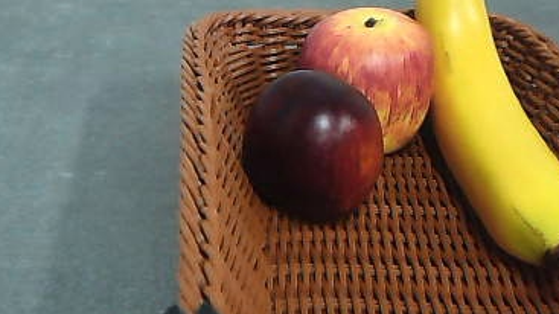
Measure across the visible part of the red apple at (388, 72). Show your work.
Real span ≈ 6.8 cm
Edges: (329, 15), (426, 110)
Apparent span = √((426 - 329)² + (110 - 15)²) = 136 px
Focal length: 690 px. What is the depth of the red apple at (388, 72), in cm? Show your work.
Distance = focal length · real span / apparent span = 690 · 6.8 / 136 = 34.5 cm
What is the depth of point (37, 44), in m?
0.510
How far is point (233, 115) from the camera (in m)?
0.365
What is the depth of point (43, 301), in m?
0.291
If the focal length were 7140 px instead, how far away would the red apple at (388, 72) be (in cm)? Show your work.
Distance = focal length · real span / apparent span = 7140 · 6.8 / 136 = 357.0 cm
